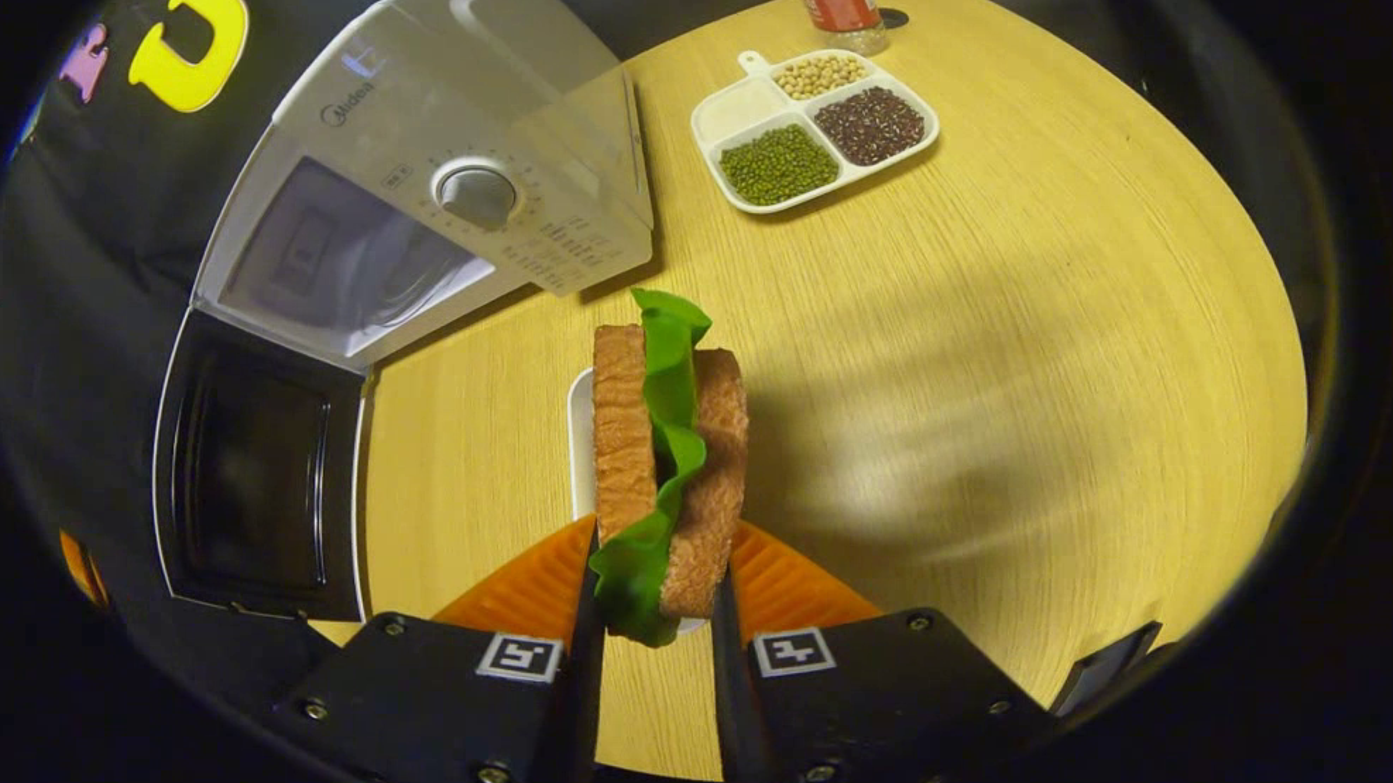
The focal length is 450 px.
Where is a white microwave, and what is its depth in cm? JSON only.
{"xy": [442, 179], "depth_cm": 19.0}
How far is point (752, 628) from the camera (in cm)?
7.5
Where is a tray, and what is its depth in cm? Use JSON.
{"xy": [750, 109], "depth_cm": 29.0}
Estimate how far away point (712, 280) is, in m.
0.265
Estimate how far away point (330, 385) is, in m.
0.412
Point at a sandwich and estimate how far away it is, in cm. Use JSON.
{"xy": [668, 394], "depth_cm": 11.0}
